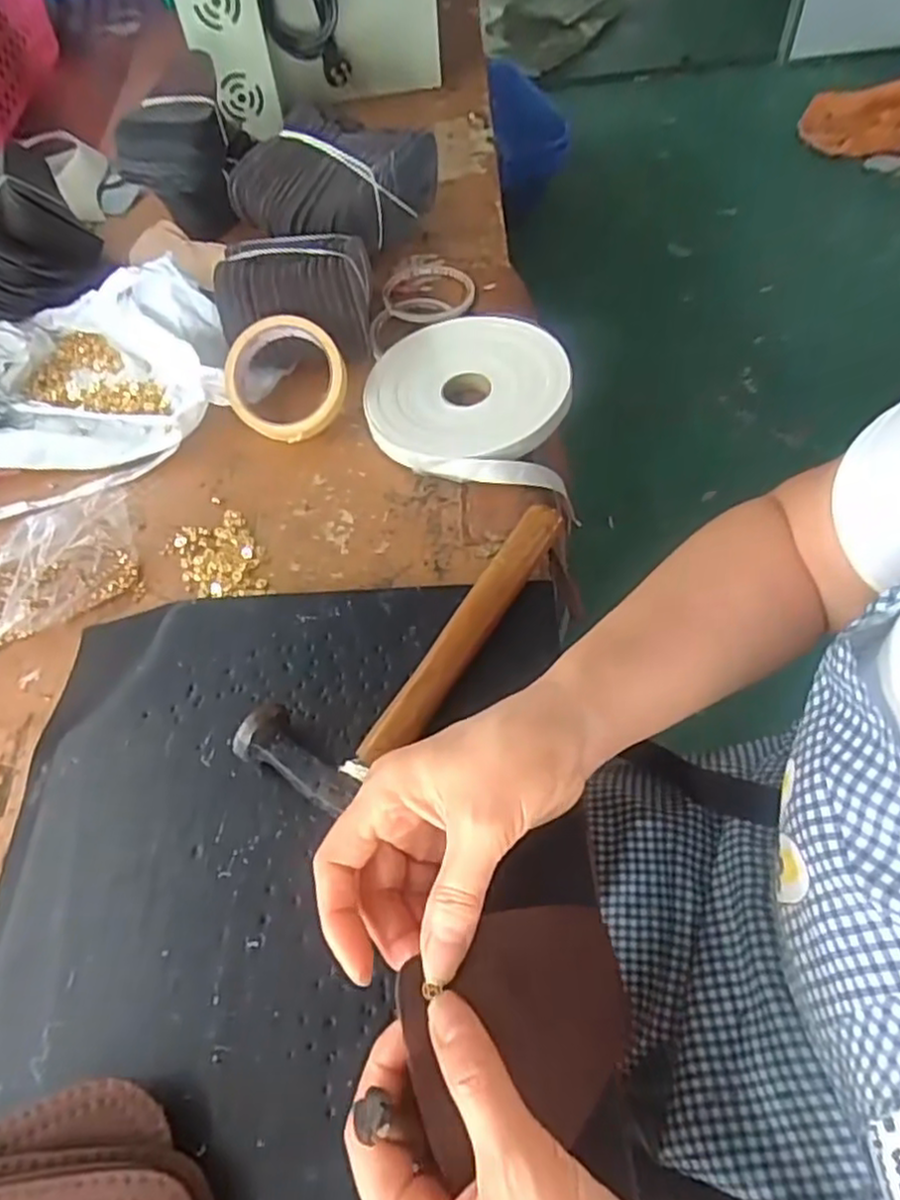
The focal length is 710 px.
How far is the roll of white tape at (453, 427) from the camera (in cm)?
56.6
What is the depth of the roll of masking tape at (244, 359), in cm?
56.9
